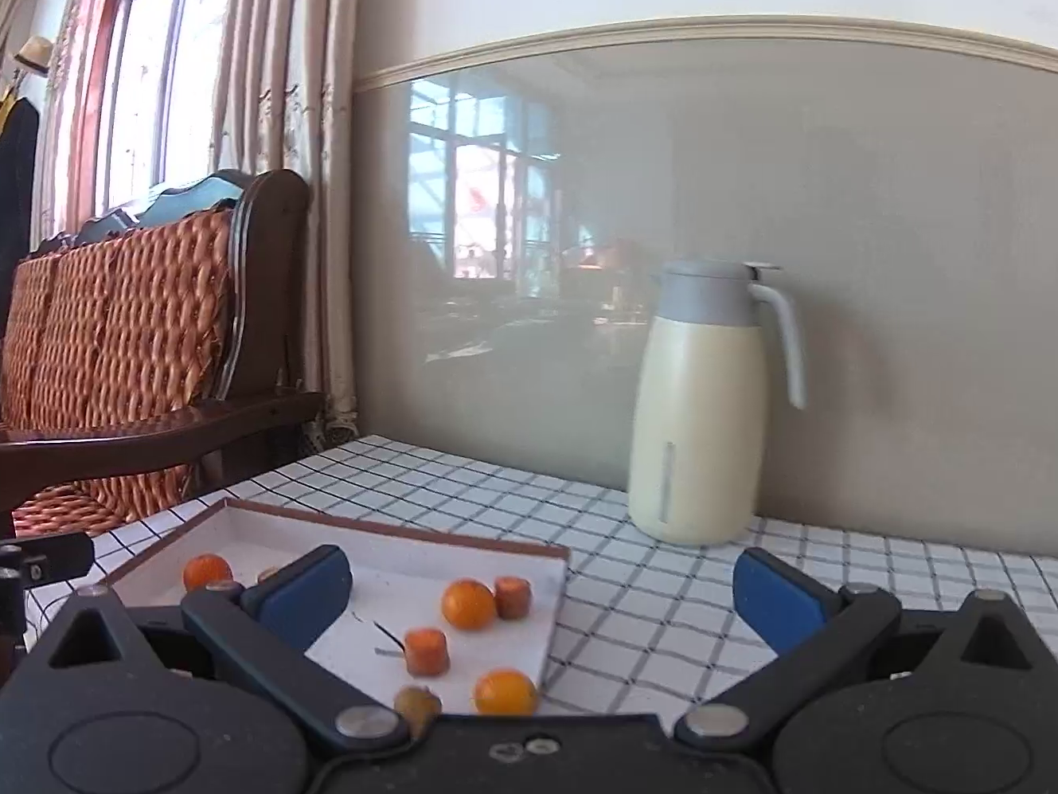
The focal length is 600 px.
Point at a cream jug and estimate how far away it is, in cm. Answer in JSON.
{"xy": [698, 405], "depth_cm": 52.6}
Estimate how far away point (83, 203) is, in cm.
150.2
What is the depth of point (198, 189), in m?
0.862
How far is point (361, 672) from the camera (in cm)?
35.8
